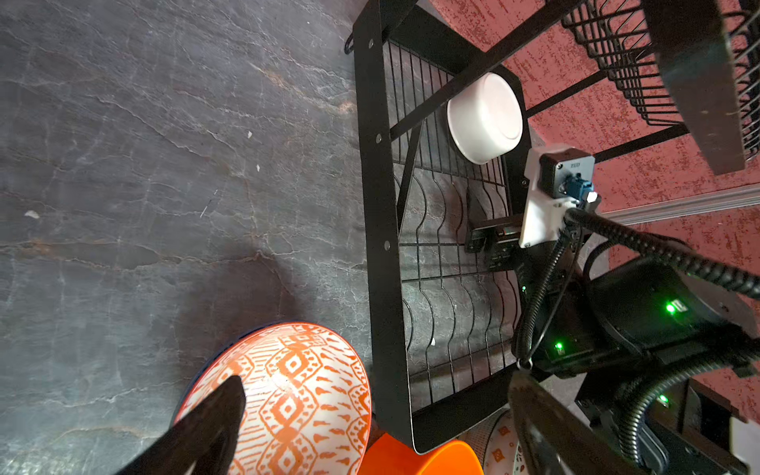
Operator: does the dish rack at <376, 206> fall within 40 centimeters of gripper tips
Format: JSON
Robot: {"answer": true}
